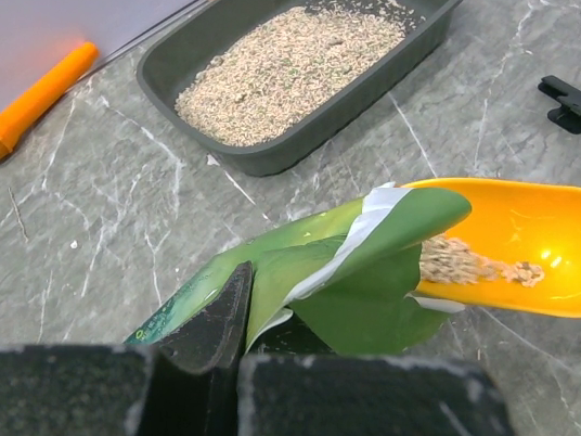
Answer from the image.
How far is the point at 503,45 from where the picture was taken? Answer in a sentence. The depth is 483 mm.
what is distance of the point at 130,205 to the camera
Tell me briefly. Maybe 468 mm.
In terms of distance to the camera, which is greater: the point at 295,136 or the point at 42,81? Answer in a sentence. It would be the point at 42,81.
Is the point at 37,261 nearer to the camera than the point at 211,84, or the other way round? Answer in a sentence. The point at 37,261 is nearer the lens.
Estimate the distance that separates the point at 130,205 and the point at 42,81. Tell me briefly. Roughly 276 mm in a straight line.
